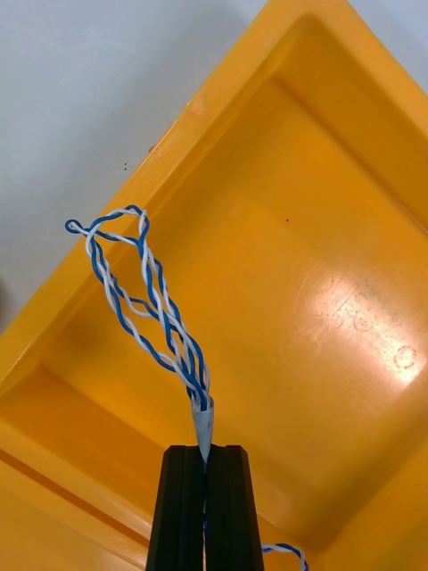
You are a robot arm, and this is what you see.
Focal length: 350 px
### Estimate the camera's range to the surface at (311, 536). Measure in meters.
0.312 m

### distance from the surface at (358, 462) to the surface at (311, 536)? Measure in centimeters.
8.2 cm

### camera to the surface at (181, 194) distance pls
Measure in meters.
0.247 m

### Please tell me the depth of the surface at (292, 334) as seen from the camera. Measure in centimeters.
27.3 cm

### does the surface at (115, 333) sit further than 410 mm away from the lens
No

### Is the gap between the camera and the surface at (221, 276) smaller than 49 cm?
Yes

